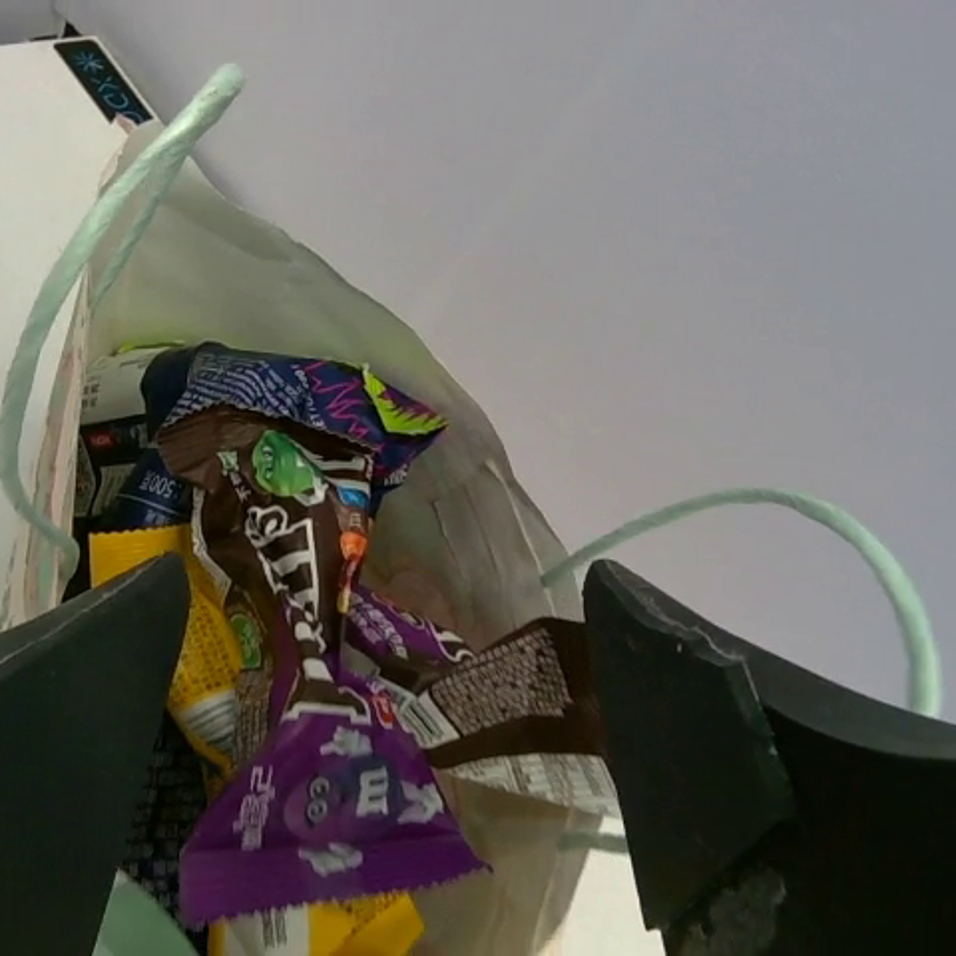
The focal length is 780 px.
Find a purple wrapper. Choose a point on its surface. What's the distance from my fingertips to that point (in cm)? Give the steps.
Where the fingertips would meet: at (383, 576), depth ≈ 14.9 cm
Purple wrapper: at (333, 815), depth ≈ 15.3 cm
Ahead = object depth − fingertip depth = 15.3 − 14.9 = 0.4 cm
Right of the fingertips ≈ -1.0 cm
Down from the fingertips ≈ 4.8 cm
Straight-line distance = √(ahead² + right² + down²) = √(0.4² + (-1.0)² + 4.8²) = 4.9 cm
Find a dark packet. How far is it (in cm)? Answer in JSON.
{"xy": [502, 717], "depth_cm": 19.0}
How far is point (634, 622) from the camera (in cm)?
11.9
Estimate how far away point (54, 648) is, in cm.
9.7
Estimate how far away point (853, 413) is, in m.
0.350
